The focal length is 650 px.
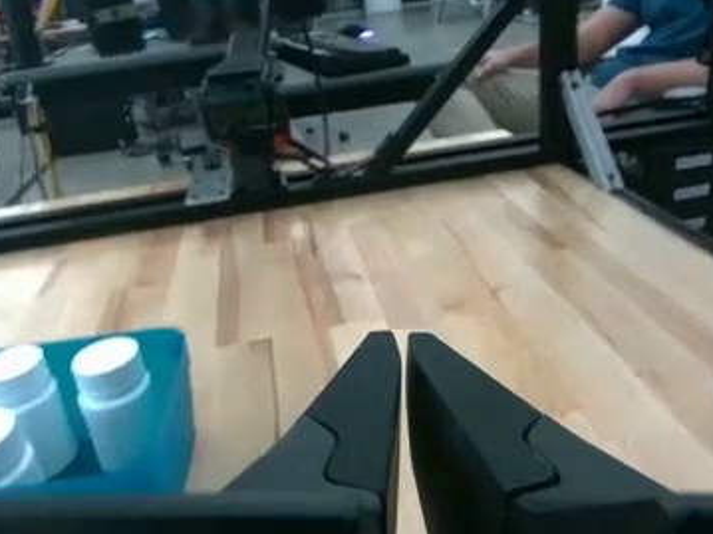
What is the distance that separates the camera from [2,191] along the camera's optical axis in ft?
11.088

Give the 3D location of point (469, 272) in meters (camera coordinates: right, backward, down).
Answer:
(0.096, -0.549, 0.005)

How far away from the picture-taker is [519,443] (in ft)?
0.224

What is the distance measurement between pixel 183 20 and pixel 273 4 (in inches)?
2.92

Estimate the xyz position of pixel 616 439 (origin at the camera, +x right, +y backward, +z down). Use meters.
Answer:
(0.143, -0.358, 0.095)

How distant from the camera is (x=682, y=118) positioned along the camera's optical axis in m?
0.878

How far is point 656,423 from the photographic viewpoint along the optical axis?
366 millimetres

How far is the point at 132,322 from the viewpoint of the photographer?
0.533 meters

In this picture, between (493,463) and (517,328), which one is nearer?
(493,463)

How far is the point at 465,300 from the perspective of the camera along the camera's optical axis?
0.509 meters

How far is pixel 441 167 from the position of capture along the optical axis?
76.8cm

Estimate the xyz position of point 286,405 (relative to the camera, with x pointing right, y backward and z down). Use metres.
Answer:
(-0.045, -0.413, 0.089)

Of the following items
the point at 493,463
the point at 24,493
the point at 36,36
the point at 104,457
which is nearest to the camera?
the point at 493,463

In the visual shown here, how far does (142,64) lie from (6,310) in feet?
1.858

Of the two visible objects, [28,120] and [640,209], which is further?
[28,120]

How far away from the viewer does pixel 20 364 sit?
35.2 centimetres

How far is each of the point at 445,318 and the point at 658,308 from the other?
15.2cm

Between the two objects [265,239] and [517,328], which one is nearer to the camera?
[517,328]

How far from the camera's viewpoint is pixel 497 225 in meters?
0.630

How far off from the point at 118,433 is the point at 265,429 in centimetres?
8.8

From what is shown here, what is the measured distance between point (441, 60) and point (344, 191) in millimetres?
491

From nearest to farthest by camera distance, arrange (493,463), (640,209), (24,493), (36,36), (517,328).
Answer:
(493,463) < (24,493) < (517,328) < (640,209) < (36,36)

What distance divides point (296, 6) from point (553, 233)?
0.306 metres
